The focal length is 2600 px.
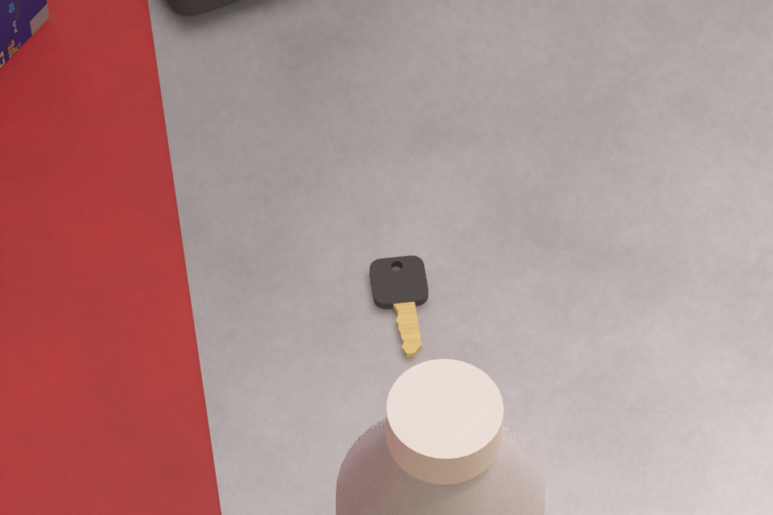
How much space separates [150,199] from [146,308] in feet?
0.146

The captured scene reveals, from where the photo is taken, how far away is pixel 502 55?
0.919 m

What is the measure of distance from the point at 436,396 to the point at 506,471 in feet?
0.103

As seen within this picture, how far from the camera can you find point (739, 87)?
91.2cm

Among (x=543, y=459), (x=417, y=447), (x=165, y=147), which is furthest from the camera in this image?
(x=165, y=147)

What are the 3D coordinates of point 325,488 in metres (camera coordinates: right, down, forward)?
(-0.019, 0.073, 0.818)

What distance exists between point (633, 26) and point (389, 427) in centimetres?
30.3

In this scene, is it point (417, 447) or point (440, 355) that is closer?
point (417, 447)

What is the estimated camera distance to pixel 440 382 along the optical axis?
0.671 m

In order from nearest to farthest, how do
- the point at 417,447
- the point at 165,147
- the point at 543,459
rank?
the point at 417,447 → the point at 543,459 → the point at 165,147

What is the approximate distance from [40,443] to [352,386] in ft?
0.332

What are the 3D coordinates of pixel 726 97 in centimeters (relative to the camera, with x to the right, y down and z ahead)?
(11.9, -5.6, 90.9)

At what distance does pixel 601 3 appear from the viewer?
934 millimetres

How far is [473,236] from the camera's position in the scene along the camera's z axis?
2.868 ft

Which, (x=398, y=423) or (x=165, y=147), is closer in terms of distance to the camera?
(x=398, y=423)

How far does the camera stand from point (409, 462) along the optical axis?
2.182ft

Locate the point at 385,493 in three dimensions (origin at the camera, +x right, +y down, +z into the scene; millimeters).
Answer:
(0, 62, 681)

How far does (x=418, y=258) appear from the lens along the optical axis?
865 mm

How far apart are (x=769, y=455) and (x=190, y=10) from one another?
0.862 ft

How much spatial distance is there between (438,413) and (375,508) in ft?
0.119

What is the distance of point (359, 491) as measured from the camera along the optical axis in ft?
2.264

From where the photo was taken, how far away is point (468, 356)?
2.778 ft

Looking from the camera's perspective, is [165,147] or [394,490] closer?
[394,490]
